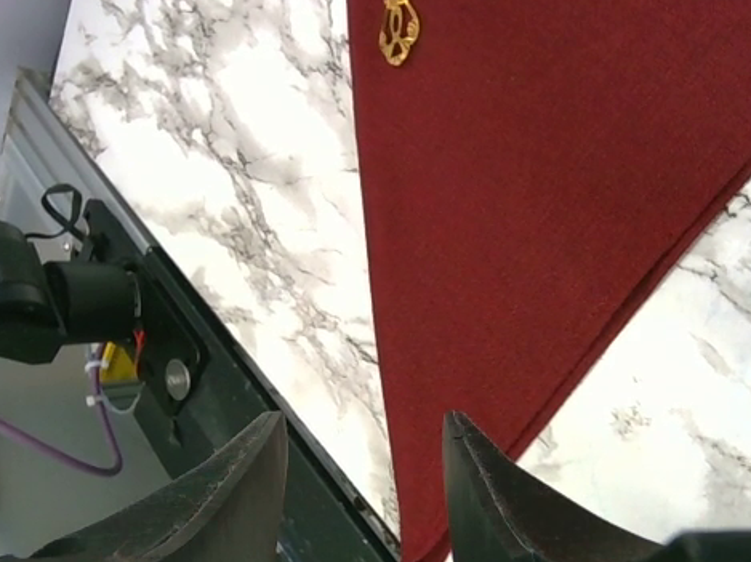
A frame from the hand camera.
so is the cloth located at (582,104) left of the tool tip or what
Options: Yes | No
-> No
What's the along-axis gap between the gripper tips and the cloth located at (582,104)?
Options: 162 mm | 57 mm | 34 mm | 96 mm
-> 162 mm
